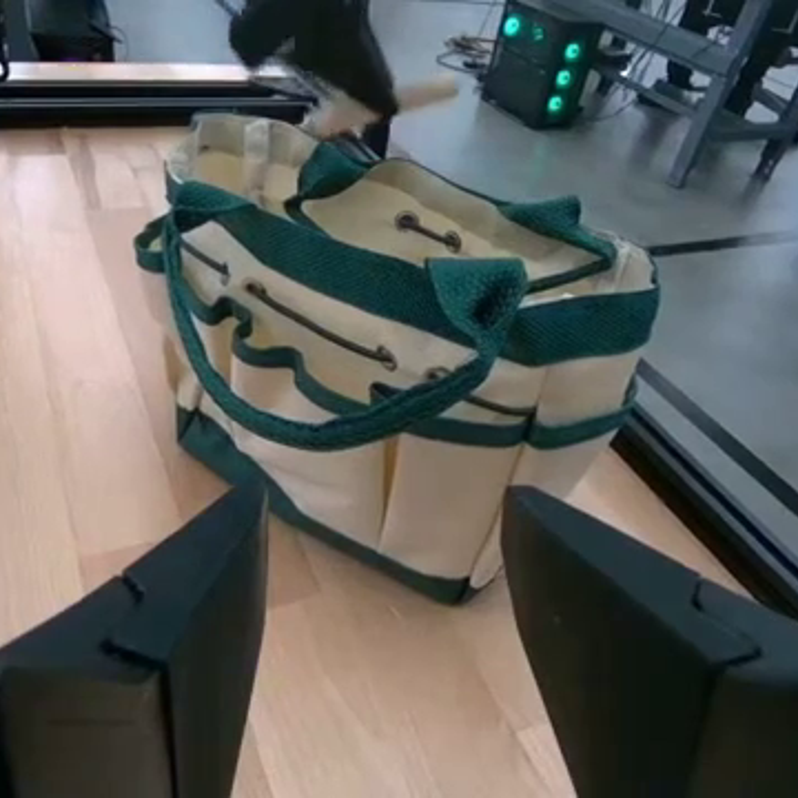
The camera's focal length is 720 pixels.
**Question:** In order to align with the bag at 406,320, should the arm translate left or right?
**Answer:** right

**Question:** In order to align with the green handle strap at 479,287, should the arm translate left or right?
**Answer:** right

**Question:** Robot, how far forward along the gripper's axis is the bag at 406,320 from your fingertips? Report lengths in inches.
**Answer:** 5.1

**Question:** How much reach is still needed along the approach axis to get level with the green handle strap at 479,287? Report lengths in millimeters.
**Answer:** 111

